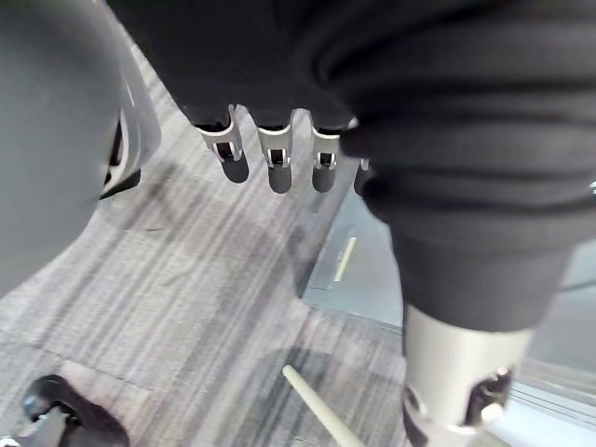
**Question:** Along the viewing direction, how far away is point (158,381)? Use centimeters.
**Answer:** 51.7cm.

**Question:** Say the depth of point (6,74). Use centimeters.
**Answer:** 12.2cm.

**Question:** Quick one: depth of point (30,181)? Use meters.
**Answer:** 0.155m.

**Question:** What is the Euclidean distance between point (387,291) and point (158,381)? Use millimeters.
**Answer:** 445mm.

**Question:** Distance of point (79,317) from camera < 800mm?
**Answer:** Yes.

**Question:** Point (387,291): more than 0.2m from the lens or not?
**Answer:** Yes.

